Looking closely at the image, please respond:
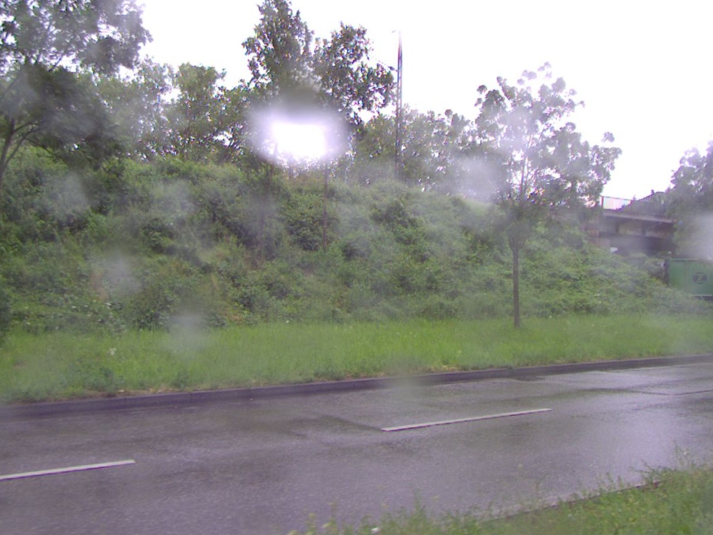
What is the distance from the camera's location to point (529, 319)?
2264cm

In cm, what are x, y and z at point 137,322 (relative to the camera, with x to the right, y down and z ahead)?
(-524, 125, 1530)

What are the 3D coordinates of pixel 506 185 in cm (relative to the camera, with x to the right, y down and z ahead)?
(425, -229, 1998)

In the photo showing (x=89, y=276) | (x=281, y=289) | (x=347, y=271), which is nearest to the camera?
(x=89, y=276)

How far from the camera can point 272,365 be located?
36.0ft

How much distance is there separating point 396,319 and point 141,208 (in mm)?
8778

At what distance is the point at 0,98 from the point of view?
1030 centimetres

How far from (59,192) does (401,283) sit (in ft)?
38.9

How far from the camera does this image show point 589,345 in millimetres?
16523

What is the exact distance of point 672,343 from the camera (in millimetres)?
18147

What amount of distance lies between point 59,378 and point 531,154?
13.4 meters

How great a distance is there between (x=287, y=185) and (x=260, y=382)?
756 inches

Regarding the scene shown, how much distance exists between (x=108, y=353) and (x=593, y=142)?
14.2 metres

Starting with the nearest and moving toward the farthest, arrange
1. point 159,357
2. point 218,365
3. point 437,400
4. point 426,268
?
point 218,365
point 159,357
point 437,400
point 426,268

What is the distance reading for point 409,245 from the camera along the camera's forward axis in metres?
27.7

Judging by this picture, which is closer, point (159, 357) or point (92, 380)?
point (92, 380)

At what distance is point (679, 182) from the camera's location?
1184 inches

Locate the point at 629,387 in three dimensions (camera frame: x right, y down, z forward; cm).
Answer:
(437, 188, 1150)

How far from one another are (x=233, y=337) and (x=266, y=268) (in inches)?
245

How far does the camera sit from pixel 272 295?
18861 millimetres

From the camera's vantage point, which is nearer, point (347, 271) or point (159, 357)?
point (159, 357)

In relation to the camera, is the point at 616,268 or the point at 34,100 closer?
the point at 34,100

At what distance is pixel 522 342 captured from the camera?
1582 cm
